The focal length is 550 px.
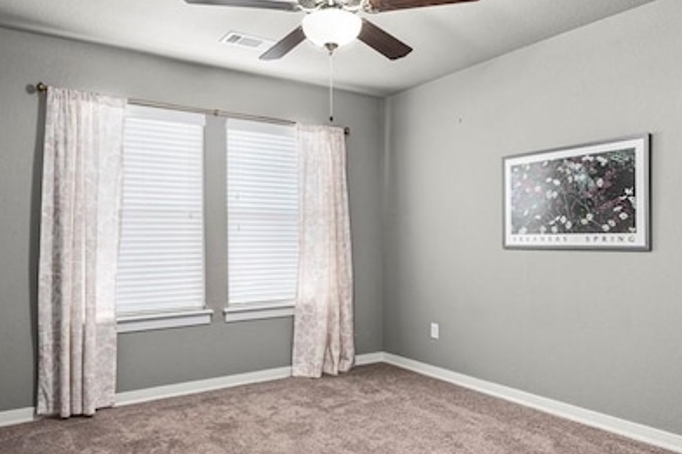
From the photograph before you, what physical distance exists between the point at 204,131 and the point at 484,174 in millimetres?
2181

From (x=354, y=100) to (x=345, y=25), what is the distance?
8.95ft

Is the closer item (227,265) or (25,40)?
(25,40)

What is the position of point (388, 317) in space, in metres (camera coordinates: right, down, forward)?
(0.44, 0.85, 5.19)

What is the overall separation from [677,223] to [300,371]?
2918 mm

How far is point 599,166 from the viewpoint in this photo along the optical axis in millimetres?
3474

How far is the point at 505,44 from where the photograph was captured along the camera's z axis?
3909mm

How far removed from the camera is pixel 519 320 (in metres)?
3.99

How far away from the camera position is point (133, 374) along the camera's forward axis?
3.87 m

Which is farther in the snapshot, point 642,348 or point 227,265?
point 227,265

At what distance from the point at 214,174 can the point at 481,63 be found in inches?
87.6

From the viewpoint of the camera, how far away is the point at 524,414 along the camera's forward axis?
367cm

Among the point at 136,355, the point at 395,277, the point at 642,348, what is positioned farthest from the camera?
the point at 395,277

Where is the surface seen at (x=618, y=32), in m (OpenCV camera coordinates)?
(1.66, -1.17, 3.42)

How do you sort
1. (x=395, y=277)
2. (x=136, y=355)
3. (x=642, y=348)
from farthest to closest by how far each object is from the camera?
(x=395, y=277) > (x=136, y=355) > (x=642, y=348)

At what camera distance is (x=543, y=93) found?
12.6 feet

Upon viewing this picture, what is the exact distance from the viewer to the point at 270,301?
4.58 metres

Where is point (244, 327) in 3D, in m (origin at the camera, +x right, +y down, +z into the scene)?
(-0.79, 0.82, 4.42)

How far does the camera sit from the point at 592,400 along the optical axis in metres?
3.54

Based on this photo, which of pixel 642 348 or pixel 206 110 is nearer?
pixel 642 348

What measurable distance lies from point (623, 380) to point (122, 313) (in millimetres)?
3296

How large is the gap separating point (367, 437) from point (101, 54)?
3.11 m

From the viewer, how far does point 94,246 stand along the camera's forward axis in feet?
11.9
